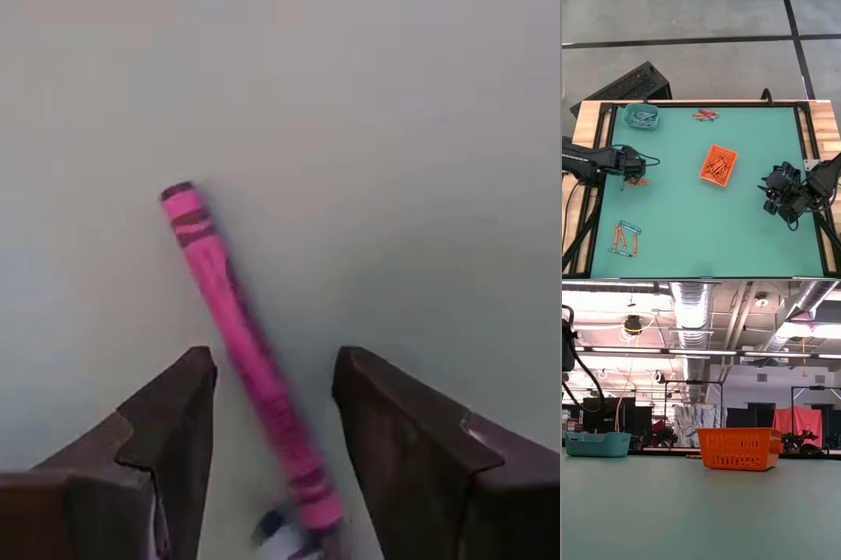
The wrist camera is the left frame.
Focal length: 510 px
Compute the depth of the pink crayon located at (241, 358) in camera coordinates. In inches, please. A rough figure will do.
Somewhere near 4 inches.

